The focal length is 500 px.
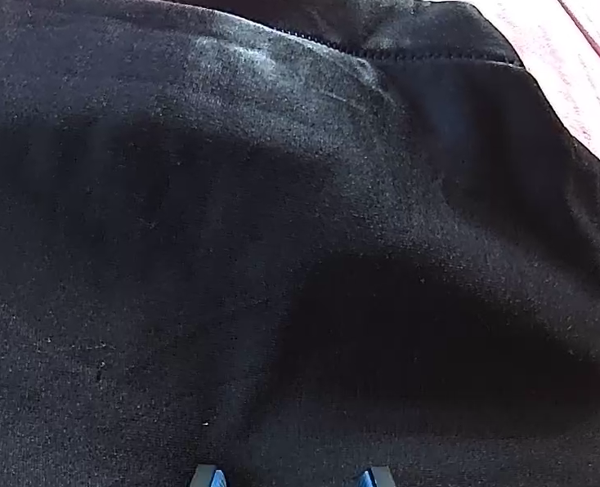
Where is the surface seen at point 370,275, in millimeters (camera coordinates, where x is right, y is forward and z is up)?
(19, 138, -9)

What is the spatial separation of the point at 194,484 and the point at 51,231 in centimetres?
6.8

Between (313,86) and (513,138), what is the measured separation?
0.251 feet

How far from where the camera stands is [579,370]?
0.16m

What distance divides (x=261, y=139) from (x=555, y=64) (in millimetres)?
275

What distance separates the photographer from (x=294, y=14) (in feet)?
0.57

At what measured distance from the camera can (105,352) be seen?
4.24 inches

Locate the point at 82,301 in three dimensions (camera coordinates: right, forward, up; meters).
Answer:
(-0.051, 0.110, -0.012)

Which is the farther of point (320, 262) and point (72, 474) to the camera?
point (320, 262)

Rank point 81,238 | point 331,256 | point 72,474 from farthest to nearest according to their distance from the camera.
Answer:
point 331,256 → point 81,238 → point 72,474

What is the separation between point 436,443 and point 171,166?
0.347 feet

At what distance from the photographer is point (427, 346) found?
14.1 cm

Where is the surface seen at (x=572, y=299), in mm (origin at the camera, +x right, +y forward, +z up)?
(104, 172, -17)

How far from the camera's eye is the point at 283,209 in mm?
134

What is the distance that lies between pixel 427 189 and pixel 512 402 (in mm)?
75

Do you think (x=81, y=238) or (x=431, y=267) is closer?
(x=81, y=238)

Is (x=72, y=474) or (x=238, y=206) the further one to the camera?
(x=238, y=206)

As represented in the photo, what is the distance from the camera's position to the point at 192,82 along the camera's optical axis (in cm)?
13.8

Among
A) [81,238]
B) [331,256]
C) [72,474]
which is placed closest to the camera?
[72,474]

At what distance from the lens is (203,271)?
0.12m

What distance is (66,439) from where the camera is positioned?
0.10 metres

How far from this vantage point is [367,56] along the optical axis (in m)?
0.18

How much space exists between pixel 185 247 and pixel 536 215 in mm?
130
